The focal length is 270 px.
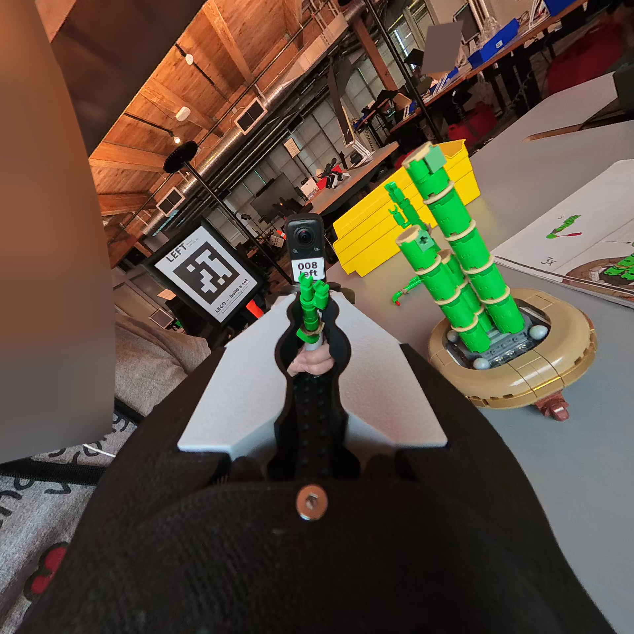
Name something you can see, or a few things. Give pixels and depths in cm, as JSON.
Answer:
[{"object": "loose sprig", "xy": [406, 292], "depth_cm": 40.8}, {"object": "green sprig", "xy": [311, 310], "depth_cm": 13.5}]

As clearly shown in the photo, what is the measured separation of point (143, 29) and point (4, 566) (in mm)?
3633

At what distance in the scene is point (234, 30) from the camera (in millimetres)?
4274

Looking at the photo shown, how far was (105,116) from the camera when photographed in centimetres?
252.5

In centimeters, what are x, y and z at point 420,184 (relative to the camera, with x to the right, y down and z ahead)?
(5.5, -7.1, 14.2)

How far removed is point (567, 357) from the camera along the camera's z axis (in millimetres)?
153

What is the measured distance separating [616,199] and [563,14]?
6.891 ft

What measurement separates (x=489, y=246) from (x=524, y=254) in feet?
0.205

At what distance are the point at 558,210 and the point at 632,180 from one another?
5.9 cm

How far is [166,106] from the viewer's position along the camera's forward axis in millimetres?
3983

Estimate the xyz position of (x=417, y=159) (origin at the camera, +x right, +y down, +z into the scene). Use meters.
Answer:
(0.051, -0.080, 0.135)

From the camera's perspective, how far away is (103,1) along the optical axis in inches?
84.01

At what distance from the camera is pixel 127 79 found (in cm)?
243.4

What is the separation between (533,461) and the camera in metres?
0.169

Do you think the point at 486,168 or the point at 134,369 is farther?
the point at 486,168

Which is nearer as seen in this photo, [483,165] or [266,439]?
[266,439]

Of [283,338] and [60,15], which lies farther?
[60,15]

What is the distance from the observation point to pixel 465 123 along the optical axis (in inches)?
121.98
